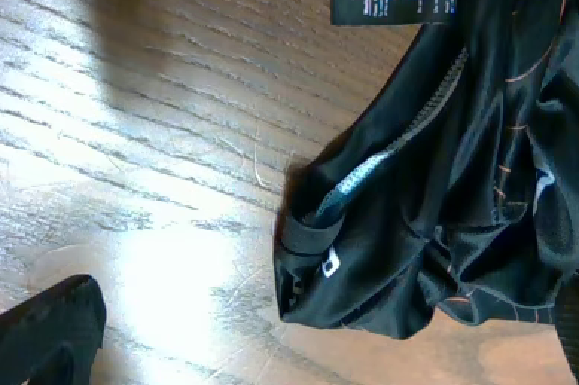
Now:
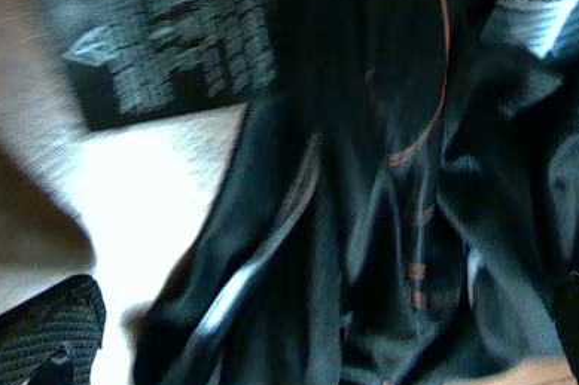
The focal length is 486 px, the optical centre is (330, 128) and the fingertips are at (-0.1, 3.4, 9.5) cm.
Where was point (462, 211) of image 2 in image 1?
[543, 141]
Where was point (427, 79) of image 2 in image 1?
[545, 30]
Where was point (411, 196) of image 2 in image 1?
[514, 113]
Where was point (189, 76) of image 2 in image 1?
[403, 3]
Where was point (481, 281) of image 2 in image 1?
[544, 198]
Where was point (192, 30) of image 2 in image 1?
out of view
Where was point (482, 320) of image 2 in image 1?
[540, 230]
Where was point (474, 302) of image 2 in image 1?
[536, 214]
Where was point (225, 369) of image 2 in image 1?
[346, 223]
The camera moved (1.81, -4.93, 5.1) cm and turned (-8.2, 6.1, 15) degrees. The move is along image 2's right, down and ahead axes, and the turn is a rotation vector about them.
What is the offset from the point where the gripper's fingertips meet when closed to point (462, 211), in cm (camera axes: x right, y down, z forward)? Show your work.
Match in image 1: (543, 141)
Lens distortion: small
Without the rotation = (543, 141) rotated by (8.2, -6.1, -15) degrees = (474, 25)
Parallax in y = 25 - 211 = -186 px
Pixels from centre = 25 - 128 = -103 px
Depth = (focal length * move down - pixels from centre * move ahead) / parallax = (486 * (-4.93) - (-103) * 5.1) / (-186) = (-2395.98 - (-525.3)) / (-186) = -1870.68 / (-186) = 10.1 cm
Right of the camera = (x - centre x) * depth / focal length = (462 - 330) * 10.1 / 486 = 2.7 cm
Down from the camera = (y - centre y) * depth / focal length = (211 - 128) * 10.1 / 486 = 1.7 cm
From the fingertips = (right, down, depth) - fingertips = (2.7, 1.7, 10.1) - (-0.1, 3.4, 9.5) = (2.8, -1.7, 0.6) cm
Would the fingertips close on that exact spot? maybe
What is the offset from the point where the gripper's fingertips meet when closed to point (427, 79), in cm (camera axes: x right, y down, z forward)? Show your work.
Match in image 1: (545, 30)
Lens distortion: small
Without the rotation = (545, 30) rotated by (8.2, -6.1, -15) degrees = (453, -86)
Parallax in y = -86 - 79 = -165 px
Pixels from centre = -86 - 128 = -214 px
Depth = (focal length * move down - pixels from centre * move ahead) / parallax = (486 * (-4.93) - (-214) * 5.1) / (-165) = (-2395.98 - (-1091.4)) / (-165) = -1304.58 / (-165) = 7.9 cm
Right of the camera = (x - centre x) * depth / focal length = (427 - 330) * 7.9 / 486 = 1.6 cm
Down from the camera = (y - centre y) * depth / focal length = (79 - 128) * 7.9 / 486 = -0.8 cm
From the fingertips = (right, down, depth) - fingertips = (1.6, -0.8, 7.9) - (-0.1, 3.4, 9.5) = (1.7, -4.2, -1.6) cm
Would the fingertips close on that exact spot? no
